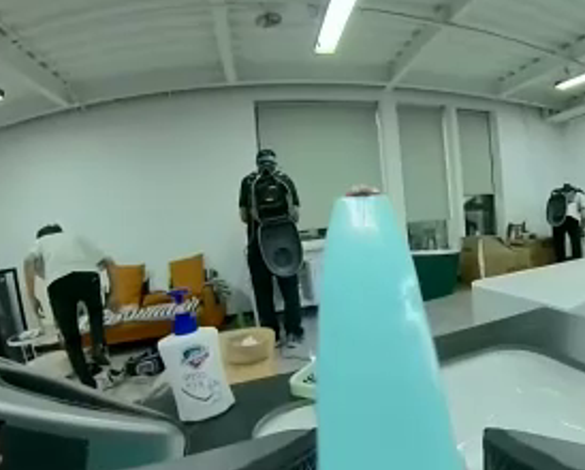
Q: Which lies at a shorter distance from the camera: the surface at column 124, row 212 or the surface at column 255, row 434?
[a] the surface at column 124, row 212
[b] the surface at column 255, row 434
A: b
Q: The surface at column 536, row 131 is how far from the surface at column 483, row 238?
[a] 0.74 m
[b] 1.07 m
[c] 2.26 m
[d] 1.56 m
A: c
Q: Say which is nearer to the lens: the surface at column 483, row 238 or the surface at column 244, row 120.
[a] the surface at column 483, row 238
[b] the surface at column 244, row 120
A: a
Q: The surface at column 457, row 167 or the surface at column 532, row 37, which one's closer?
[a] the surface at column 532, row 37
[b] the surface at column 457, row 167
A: a
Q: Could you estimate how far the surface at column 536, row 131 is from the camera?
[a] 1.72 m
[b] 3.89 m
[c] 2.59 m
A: b
